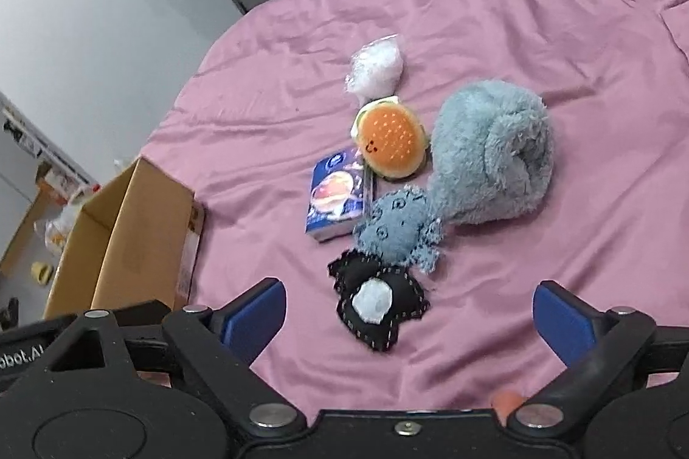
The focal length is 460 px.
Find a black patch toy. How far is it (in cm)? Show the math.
Pixel: (380, 304)
Edges: (337, 259), (400, 323)
Span in pixels = sqrt((400 - 337)**2 + (323 - 259)**2) = 90 px
Physical span ~ 6.0 cm
Depth = focal length * physical span / span in pixels = 460 * 6.0 / 90 = 30.7 cm
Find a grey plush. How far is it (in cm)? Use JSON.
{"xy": [492, 164], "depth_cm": 25.9}
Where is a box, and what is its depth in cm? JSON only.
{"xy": [134, 237], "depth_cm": 35.3}
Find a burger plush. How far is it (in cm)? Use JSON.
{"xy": [392, 140], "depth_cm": 34.3}
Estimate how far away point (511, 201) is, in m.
0.28
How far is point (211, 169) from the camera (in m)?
0.51
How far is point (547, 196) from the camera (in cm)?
30.2
